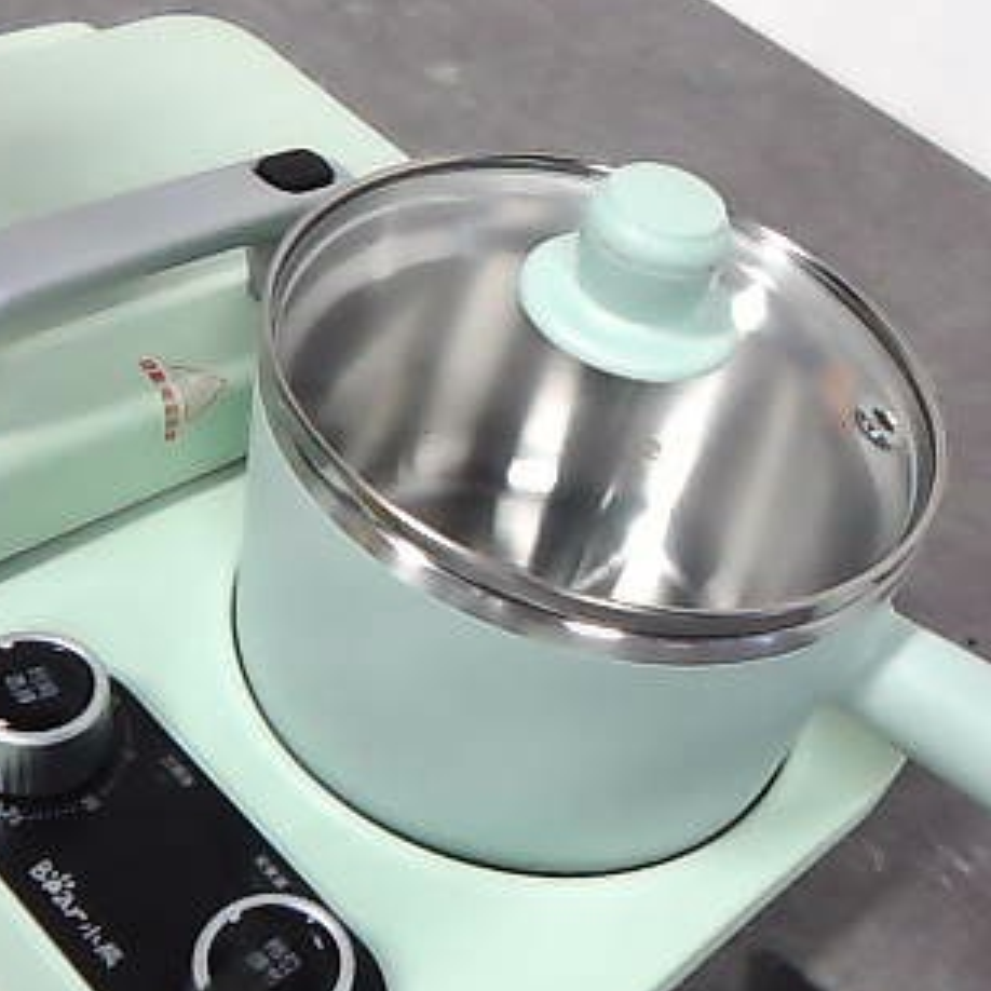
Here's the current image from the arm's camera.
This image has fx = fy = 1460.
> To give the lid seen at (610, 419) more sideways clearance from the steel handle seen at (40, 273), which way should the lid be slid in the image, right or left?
Right.
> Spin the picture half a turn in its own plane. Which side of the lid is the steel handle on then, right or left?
Right.
